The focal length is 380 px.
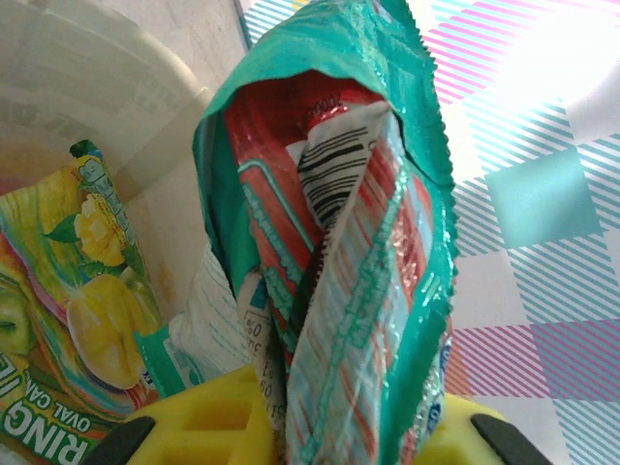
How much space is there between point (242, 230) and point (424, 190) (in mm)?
32

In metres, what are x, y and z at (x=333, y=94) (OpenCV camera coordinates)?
(0.005, -0.023, 0.063)

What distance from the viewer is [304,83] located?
0.211 ft

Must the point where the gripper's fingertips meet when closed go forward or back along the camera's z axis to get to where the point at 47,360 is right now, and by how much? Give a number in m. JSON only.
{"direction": "forward", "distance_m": 0.039}

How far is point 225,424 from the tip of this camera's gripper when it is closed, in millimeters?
29

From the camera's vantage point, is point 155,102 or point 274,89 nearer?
point 274,89

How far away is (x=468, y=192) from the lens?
17.25 inches

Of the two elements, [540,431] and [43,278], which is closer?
[43,278]

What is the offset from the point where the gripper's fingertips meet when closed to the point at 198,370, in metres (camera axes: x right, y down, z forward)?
(-0.035, 0.008, 0.026)

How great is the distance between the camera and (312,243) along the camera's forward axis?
0.060 meters

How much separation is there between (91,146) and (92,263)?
5.4cm

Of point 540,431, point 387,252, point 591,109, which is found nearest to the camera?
point 387,252

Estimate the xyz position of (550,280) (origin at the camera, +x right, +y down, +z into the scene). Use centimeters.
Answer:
(26.4, 5.0, 40.6)

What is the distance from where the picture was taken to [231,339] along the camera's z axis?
0.355 ft

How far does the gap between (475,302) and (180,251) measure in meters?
0.378

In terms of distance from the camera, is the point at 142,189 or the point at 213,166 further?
the point at 142,189

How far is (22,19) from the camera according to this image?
11.3 centimetres

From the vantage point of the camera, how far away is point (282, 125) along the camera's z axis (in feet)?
0.208

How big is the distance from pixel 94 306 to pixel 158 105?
0.085 meters

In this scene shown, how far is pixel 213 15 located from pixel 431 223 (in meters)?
0.575

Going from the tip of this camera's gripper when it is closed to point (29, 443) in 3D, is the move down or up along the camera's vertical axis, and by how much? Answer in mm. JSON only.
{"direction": "down", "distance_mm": 30}

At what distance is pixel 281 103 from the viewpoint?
6.4 cm

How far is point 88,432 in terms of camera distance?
0.443 ft

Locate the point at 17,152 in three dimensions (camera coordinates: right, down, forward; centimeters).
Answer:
(-12.6, -3.6, 16.5)

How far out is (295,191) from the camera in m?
0.062

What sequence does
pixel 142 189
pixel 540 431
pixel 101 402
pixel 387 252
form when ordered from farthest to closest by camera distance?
1. pixel 540 431
2. pixel 142 189
3. pixel 101 402
4. pixel 387 252

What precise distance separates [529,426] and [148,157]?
0.507 metres
